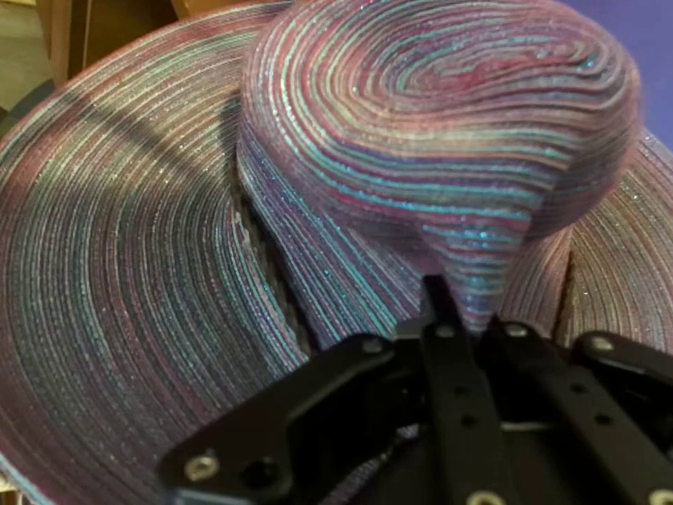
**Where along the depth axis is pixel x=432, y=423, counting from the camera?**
90 mm

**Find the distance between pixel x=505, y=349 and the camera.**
121 mm

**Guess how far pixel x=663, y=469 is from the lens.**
72 mm

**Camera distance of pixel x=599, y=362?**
114 mm

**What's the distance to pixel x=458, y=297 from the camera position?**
148 mm

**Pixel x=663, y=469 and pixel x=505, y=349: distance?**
50 mm

